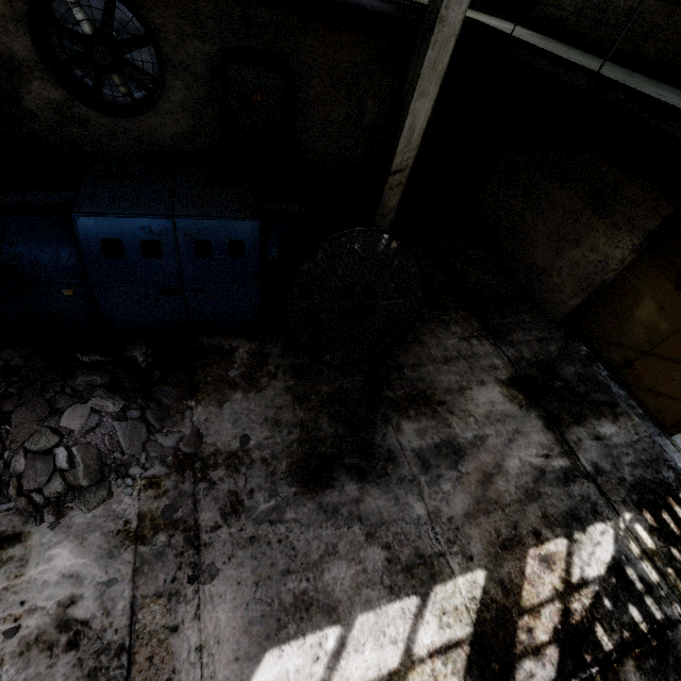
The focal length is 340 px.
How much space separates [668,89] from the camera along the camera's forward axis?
15.0 ft

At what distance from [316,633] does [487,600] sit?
1976 millimetres

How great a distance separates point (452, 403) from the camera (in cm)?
556

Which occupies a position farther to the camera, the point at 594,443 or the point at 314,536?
the point at 594,443

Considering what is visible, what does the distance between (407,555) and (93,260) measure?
5.15 m

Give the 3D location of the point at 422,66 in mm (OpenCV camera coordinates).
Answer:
(1399, -4649, 5777)

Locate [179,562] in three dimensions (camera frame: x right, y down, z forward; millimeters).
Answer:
(-1667, 2294, 3521)

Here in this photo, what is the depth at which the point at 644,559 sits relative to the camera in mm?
4555

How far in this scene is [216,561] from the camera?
11.8 ft

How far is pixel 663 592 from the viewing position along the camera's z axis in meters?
4.33

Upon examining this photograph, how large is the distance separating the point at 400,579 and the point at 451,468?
1596mm

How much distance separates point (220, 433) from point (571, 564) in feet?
15.7

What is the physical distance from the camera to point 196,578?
346 centimetres

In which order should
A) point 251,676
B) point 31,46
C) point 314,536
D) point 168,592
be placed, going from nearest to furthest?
point 251,676 < point 168,592 < point 314,536 < point 31,46

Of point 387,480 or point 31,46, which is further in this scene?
point 31,46

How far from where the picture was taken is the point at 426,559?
13.2 ft

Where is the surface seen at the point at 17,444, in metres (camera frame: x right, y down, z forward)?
(-3.42, 1.10, 3.61)

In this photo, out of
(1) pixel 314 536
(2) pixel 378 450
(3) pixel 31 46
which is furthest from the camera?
(3) pixel 31 46

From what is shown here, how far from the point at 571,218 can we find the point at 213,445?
794cm

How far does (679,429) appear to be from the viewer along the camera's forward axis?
19.4ft

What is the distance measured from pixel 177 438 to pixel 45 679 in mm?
2193

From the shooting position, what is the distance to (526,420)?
5.65 m
